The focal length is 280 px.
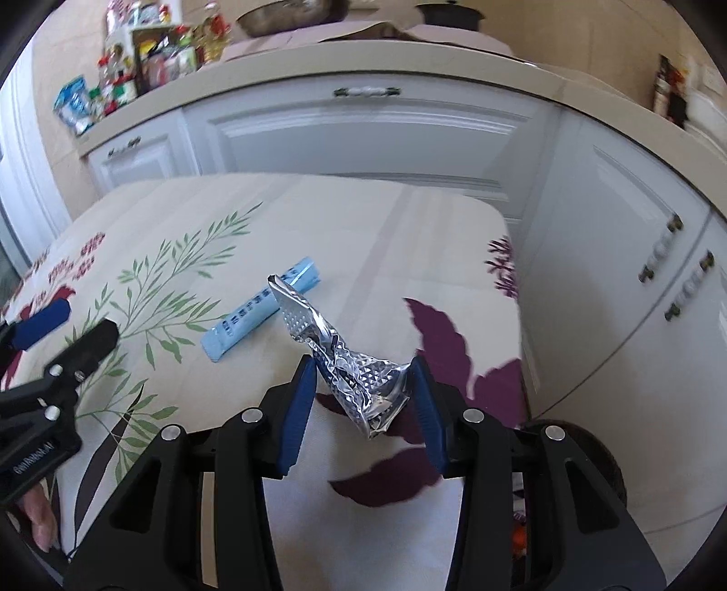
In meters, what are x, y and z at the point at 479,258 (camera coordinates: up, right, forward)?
(0.026, 0.087, 0.199)

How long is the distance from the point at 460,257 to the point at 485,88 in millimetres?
430

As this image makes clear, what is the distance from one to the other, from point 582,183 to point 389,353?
53.8 cm

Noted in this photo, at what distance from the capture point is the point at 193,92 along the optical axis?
36.8 centimetres

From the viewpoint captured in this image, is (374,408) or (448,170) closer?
(374,408)

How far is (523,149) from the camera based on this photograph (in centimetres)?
47.2

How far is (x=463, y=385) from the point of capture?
0.132 metres

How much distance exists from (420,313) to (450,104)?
466mm

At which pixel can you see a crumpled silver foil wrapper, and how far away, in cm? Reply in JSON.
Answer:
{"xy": [354, 377], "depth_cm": 10.7}

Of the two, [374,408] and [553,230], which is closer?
[374,408]

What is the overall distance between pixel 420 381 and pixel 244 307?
0.364 ft

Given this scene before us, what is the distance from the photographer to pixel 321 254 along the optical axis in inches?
8.08

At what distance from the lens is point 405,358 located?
14.5cm

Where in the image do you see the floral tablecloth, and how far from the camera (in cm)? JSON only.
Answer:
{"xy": [386, 237], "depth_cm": 21.8}

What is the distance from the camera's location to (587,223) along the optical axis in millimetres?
397

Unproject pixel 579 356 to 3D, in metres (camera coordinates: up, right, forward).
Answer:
(-0.126, 0.430, 0.428)

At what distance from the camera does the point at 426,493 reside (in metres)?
0.096

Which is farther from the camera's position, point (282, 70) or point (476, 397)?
point (282, 70)

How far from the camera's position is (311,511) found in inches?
3.61

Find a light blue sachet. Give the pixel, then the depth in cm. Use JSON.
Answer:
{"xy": [258, 314], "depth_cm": 15.5}
